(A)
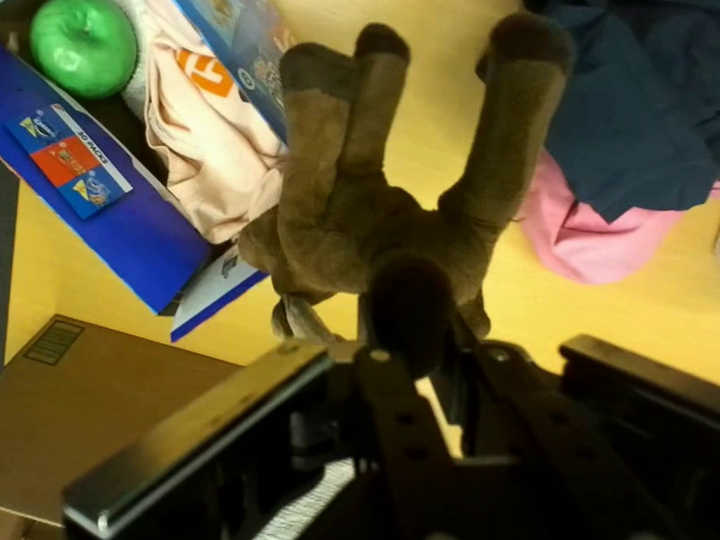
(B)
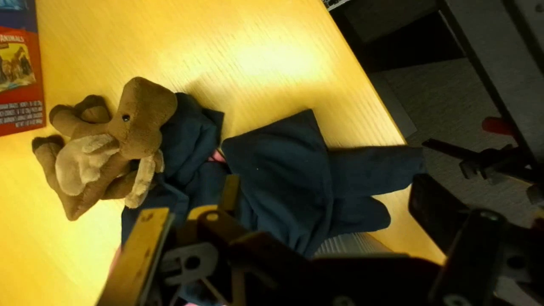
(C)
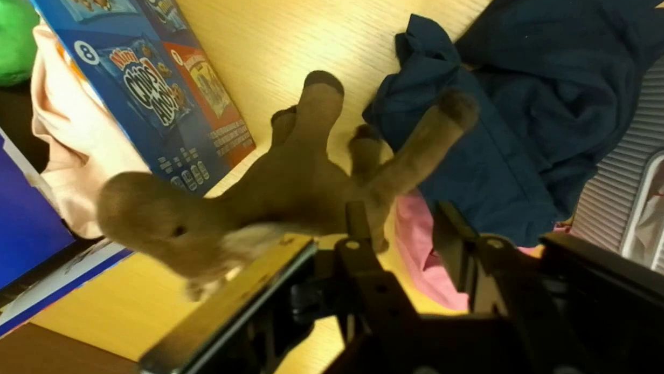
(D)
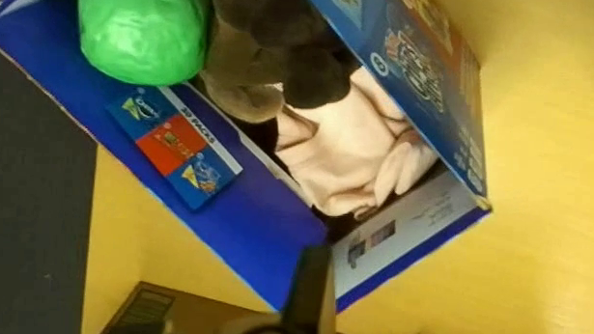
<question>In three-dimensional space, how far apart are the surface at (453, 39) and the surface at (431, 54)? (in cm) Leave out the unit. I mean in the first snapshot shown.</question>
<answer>2.2</answer>
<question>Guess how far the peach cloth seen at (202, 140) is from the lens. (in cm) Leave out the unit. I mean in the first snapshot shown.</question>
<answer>42.6</answer>
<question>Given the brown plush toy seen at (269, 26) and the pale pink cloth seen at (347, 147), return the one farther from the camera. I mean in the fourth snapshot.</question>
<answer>pale pink cloth</answer>
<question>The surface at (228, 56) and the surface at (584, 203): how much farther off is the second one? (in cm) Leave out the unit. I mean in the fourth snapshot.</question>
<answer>19.1</answer>
